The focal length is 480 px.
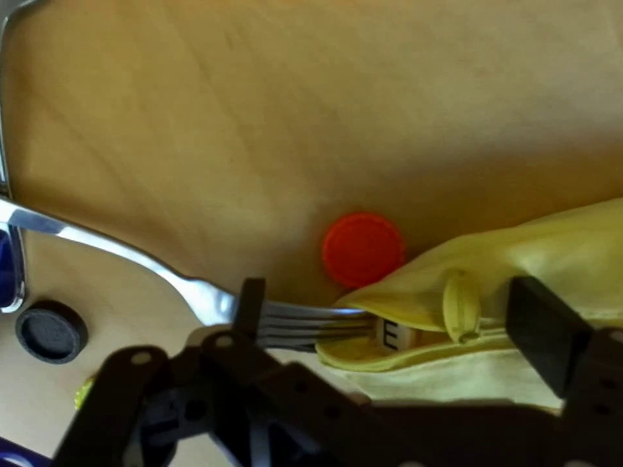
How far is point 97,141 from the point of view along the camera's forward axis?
184 mm

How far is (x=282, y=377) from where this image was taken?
0.095 metres

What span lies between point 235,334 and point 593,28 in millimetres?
143

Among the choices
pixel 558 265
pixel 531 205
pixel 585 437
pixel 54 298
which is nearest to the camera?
pixel 585 437

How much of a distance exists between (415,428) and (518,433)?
1.9 centimetres

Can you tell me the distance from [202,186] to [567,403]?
142mm

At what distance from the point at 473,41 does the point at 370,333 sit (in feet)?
0.351

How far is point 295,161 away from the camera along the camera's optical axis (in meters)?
0.179

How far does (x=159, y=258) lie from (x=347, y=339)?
0.087 m

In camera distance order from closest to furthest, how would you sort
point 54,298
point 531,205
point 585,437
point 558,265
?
1. point 585,437
2. point 558,265
3. point 531,205
4. point 54,298

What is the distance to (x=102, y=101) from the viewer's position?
177mm

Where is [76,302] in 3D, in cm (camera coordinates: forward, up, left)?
(21.7, -3.2, 10.8)

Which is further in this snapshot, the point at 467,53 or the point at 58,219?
the point at 58,219

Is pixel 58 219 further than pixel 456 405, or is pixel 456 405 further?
pixel 58 219

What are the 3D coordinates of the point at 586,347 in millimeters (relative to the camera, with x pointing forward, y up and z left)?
(120, -28, -69)

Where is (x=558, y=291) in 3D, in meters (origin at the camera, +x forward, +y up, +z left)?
(0.152, -0.018, -0.078)

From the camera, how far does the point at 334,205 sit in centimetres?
18.4

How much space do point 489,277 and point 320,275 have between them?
6.8 centimetres

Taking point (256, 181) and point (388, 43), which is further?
point (256, 181)

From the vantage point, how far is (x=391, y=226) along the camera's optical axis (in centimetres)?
17.7

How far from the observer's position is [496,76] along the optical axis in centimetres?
16.0

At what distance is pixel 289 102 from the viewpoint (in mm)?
170

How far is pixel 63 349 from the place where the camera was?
8.78 inches
